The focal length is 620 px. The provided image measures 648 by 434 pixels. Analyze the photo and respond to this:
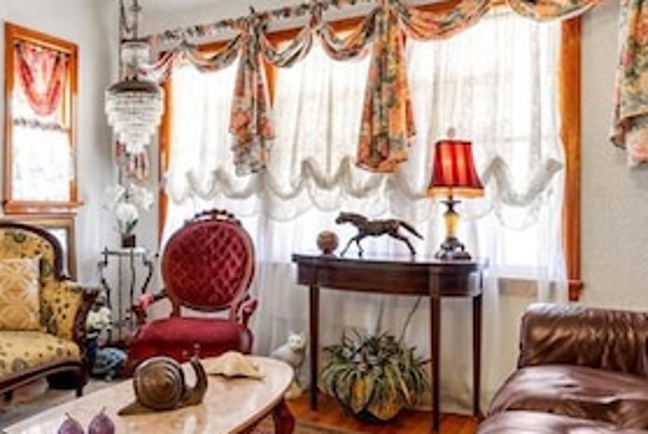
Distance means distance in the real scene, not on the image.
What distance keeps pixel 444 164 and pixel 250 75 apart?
4.56ft

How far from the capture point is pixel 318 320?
3.78 meters

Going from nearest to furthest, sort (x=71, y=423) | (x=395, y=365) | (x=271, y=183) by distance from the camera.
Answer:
(x=71, y=423)
(x=395, y=365)
(x=271, y=183)

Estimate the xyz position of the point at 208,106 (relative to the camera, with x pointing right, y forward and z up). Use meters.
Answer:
(-0.82, 4.27, 0.78)

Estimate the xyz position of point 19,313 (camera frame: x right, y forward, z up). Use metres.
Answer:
(-1.58, 3.00, -0.51)

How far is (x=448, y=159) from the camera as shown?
338 cm

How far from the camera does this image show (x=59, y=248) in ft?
11.4

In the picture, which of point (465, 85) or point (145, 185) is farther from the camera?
point (145, 185)

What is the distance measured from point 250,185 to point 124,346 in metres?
1.48

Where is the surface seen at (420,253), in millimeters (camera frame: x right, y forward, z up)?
(497, 3776, -198)

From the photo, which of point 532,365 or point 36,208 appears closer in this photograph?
point 532,365

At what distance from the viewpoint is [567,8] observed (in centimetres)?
339

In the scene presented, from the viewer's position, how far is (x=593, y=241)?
351 centimetres

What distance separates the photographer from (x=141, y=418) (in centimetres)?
198

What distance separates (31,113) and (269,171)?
1629 millimetres

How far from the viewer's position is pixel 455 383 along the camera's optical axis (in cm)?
374

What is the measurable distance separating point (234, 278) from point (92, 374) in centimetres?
111

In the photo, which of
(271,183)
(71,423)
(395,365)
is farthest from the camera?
(271,183)

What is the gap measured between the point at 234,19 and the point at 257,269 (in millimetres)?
1671

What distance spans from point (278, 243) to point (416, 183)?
3.11ft

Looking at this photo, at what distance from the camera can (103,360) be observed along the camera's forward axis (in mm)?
3816

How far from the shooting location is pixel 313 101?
4.01 metres

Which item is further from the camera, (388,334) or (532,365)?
(388,334)
